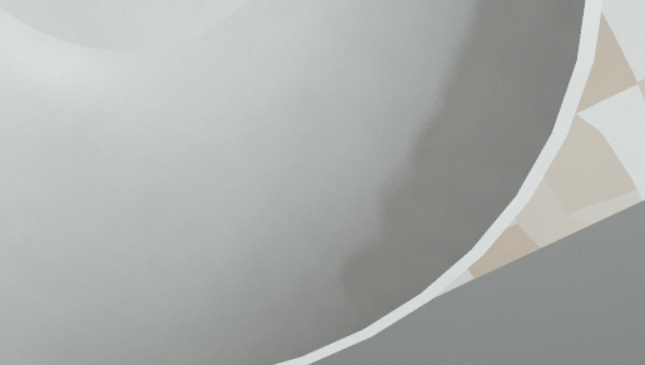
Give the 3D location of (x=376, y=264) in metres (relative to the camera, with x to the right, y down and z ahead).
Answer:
(0.012, 0.018, 0.217)

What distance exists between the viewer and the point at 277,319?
22.5cm

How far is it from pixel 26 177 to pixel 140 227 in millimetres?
30

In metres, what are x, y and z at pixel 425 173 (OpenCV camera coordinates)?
(0.023, -0.002, 0.212)

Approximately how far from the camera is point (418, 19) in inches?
8.26

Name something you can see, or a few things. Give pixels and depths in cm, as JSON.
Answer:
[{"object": "bowl", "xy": [178, 100], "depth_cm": 24.2}]

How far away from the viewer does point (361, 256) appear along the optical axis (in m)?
0.220

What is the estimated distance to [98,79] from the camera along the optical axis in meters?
0.240

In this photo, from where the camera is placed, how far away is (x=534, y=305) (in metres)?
1.289

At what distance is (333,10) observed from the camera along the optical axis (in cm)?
22.4

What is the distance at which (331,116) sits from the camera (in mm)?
230

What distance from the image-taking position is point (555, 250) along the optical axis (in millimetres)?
1225
